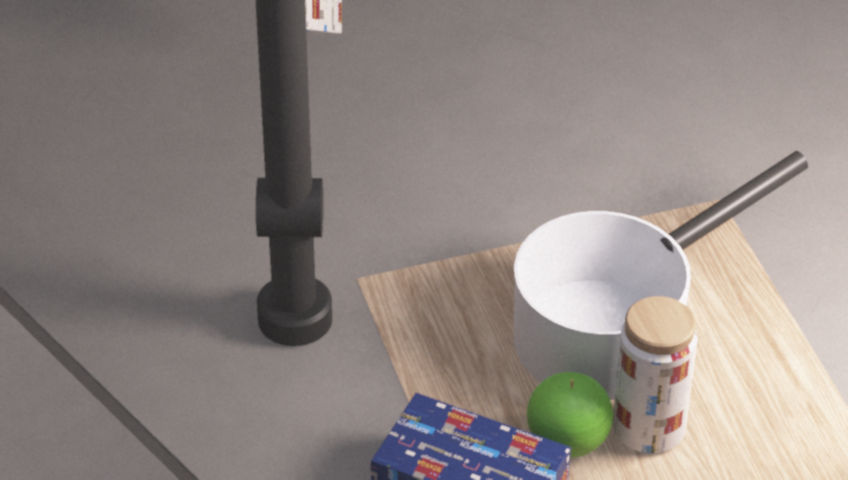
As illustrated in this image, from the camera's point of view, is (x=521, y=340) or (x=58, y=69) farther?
(x=58, y=69)

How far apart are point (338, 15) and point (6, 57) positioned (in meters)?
0.407

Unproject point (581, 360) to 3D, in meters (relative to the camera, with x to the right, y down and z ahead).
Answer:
(0.150, 0.115, 2.190)

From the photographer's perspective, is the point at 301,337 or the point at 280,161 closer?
the point at 280,161

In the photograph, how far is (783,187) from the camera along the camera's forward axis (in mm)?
2452

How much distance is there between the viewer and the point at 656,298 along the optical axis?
2.116m

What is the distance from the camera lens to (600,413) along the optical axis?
2.132 m

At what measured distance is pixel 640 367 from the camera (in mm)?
2097

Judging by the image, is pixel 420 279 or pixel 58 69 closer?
pixel 420 279

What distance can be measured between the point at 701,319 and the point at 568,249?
151mm

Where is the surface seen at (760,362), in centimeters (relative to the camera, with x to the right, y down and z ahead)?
(33.2, 12.1, 226.5)

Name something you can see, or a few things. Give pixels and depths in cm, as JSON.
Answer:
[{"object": "jar", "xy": [654, 374], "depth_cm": 209.6}]

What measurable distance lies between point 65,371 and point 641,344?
1.629m

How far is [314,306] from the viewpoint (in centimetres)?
226.9

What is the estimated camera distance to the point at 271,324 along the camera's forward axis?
7.418ft

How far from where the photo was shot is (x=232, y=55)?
8.560ft

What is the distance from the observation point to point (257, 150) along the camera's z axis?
249.1cm

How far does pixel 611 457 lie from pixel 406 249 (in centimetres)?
34.5
